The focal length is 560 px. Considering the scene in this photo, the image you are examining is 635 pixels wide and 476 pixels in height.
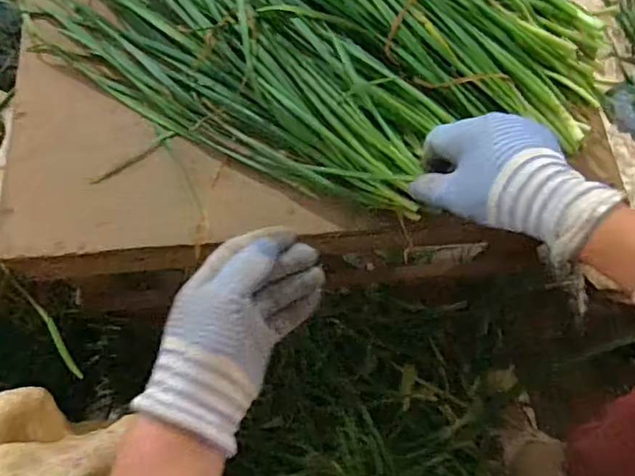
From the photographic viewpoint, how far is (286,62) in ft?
1.64

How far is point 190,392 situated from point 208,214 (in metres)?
0.21

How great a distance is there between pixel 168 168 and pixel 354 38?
0.696ft

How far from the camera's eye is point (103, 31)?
561mm

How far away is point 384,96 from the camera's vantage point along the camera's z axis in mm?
476

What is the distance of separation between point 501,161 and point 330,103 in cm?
17.5

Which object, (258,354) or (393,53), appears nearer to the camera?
(258,354)

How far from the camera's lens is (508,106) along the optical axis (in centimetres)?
46.9

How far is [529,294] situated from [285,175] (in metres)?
0.53

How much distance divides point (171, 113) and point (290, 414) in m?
0.39

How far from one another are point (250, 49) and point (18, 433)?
0.37 m

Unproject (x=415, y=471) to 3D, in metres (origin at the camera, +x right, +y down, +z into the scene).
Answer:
(0.115, 0.272, 0.669)

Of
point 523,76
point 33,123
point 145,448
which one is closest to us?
point 145,448

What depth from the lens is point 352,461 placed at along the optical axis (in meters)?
0.68

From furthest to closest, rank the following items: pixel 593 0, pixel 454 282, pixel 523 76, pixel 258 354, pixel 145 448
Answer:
pixel 454 282 > pixel 593 0 > pixel 523 76 > pixel 258 354 > pixel 145 448

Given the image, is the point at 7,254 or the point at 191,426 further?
the point at 7,254

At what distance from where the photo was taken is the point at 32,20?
0.57 m

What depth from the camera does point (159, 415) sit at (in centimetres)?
31.5

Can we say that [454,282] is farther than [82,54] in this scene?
Yes

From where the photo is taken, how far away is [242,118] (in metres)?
0.51

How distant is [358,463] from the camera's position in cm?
67.3

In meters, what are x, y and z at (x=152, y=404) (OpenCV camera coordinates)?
(-0.091, 0.091, 0.318)

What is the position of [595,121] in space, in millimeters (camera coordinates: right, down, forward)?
(270, -114, 528)
